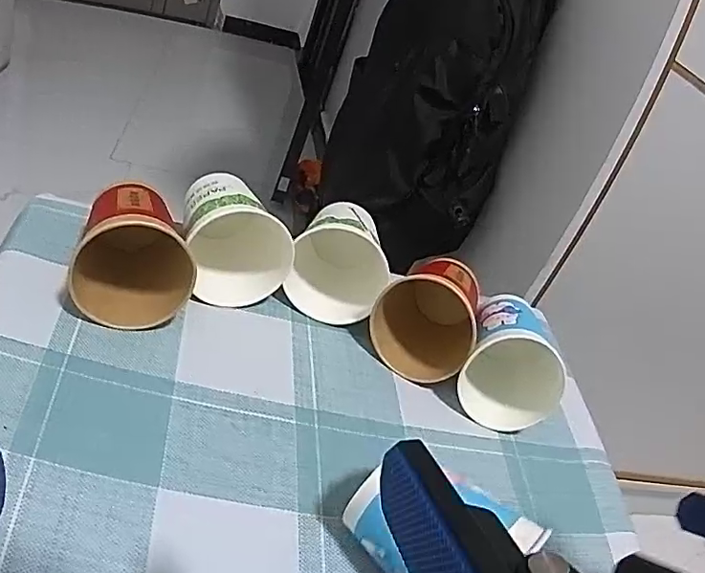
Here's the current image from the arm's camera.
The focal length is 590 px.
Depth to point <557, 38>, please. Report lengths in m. About 0.623 meters.
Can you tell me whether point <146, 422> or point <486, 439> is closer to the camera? Point <146, 422>.
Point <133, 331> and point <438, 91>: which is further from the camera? Point <438, 91>.
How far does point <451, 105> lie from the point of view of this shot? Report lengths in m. About 0.625 meters.
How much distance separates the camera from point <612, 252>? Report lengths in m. About 0.596 meters.
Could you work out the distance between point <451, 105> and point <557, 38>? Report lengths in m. About 0.165 meters.
